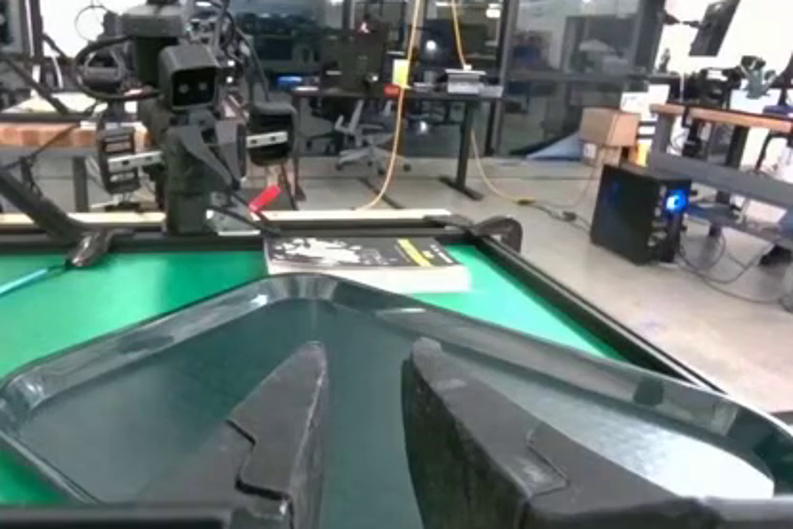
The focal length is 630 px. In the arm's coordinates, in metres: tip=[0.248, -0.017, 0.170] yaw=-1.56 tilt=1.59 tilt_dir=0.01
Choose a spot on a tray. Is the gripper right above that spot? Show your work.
Tray: at (112, 409)
Going straight down, the gripper lands: below the picture
Gap right in the picture ≈ -0.141 m
Gap up in the picture ≈ 0.274 m
Picture right, in the arm's axes = (cos(yaw), sin(yaw)) = (cos(-1.56), sin(-1.56)) = (0.011, -1.000)
Picture up, in the arm's axes = (-sin(yaw), cos(yaw)) = (1.000, 0.011)
Move = gap right * picture right + gap up * picture up = -0.141 * (0.011, -1.000) + 0.274 * (1.000, 0.011) = (0.272, 0.144) m
New position = tip + move = (0.248, -0.017) + (0.272, 0.144) = (0.520, 0.127) m
Length of the move = sqrt(0.272^2 + 0.144^2) = 0.308 m
Lined up (within 0.02 m)? 0.308 >= 0.02, so no
